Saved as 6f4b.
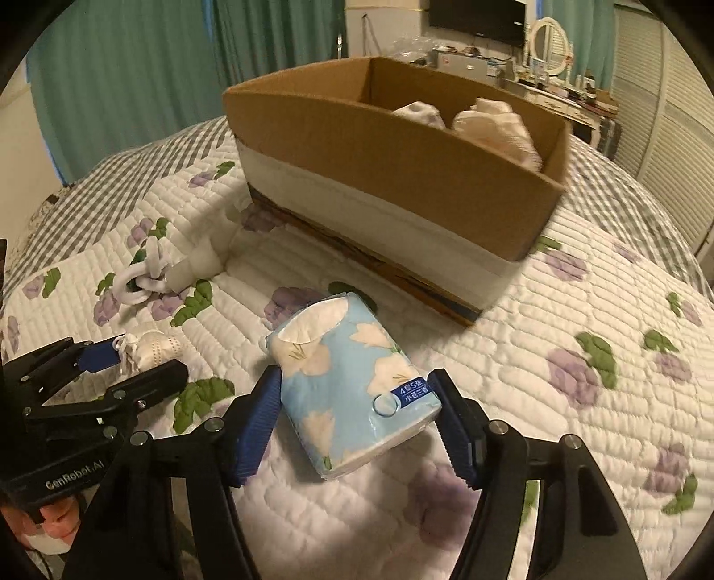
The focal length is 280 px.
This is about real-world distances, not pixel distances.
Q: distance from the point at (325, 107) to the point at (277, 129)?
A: 4.2cm.
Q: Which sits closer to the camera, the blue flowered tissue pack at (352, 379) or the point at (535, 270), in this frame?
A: The blue flowered tissue pack at (352, 379).
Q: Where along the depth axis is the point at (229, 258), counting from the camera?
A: 19.8cm.
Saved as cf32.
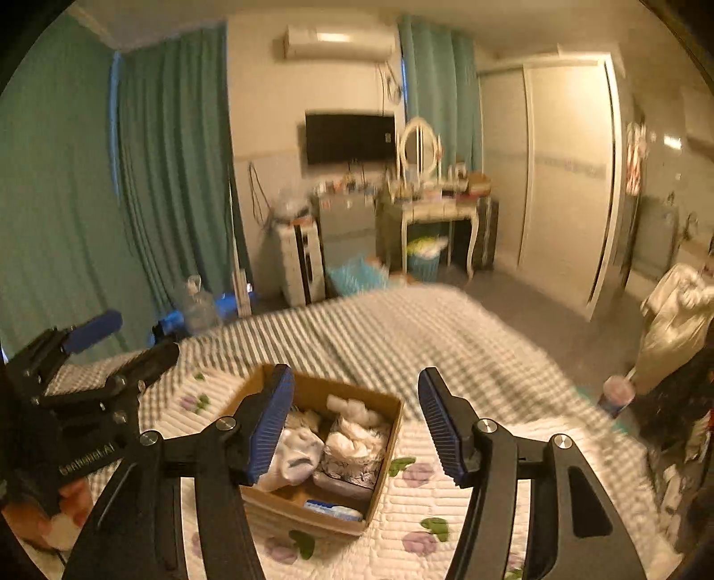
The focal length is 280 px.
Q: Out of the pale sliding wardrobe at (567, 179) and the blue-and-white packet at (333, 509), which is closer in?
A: The blue-and-white packet.
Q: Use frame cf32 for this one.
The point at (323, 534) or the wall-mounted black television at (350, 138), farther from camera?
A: The wall-mounted black television at (350, 138).
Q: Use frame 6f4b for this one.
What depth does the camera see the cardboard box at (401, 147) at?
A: 9.8cm.
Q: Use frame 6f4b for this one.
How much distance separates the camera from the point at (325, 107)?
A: 10.3cm.
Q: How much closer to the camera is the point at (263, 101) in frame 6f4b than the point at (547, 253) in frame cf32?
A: 171.9cm.
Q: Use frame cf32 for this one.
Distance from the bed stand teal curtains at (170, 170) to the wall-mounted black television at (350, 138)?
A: 136.8cm.
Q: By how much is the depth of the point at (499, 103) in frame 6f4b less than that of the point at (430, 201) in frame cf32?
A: 177.8cm.
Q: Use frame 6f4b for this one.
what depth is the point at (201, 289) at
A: 18.7cm.
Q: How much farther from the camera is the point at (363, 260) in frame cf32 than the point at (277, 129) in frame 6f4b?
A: 172.9cm.
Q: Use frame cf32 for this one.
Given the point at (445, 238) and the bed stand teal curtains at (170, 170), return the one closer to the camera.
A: The bed stand teal curtains at (170, 170).
